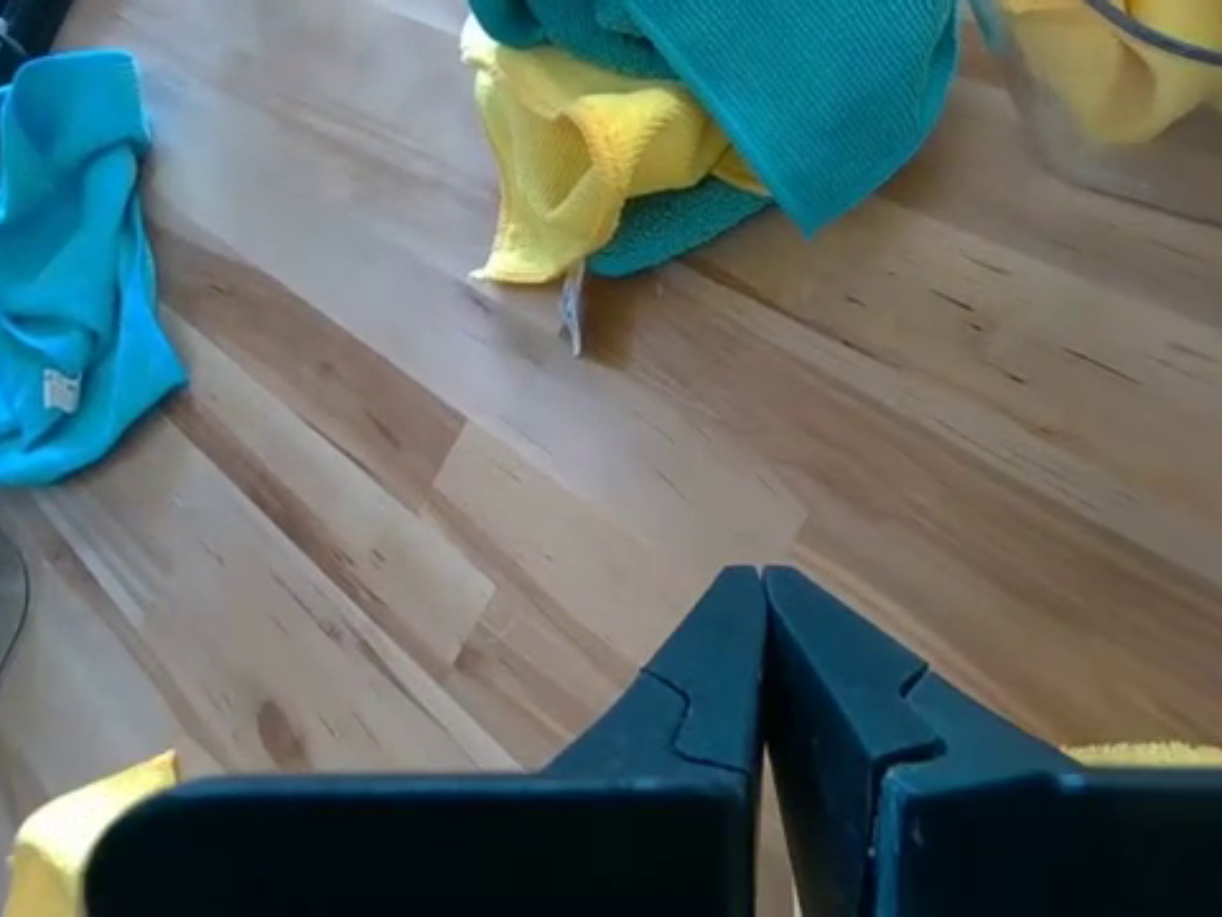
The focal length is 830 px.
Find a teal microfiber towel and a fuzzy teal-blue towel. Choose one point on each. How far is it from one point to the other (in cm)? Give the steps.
Teal microfiber towel: at (77, 368), depth ≈ 41.5 cm
Fuzzy teal-blue towel: at (818, 75), depth ≈ 22.8 cm
Difference in the image plane ≈ 35.2 cm
Depth difference = 41.5 - 22.8 = 18.7 cm
Straight-line distance = √(difference in the image plane² + depth difference²) = √(35.2² + 18.7²) = 39.9 cm
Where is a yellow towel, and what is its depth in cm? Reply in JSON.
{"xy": [604, 138], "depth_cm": 23.2}
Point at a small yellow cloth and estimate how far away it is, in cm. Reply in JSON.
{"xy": [67, 826], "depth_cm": 33.4}
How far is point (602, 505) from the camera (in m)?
0.286
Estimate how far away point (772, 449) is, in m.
0.262
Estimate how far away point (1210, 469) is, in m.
0.209
